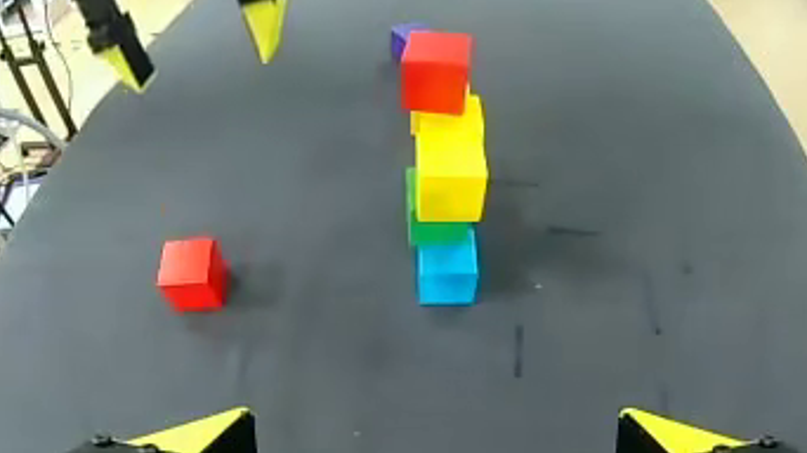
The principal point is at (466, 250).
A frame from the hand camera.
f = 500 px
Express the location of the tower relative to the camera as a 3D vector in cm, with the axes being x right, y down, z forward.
(-0.3, -2.7, 21.4)

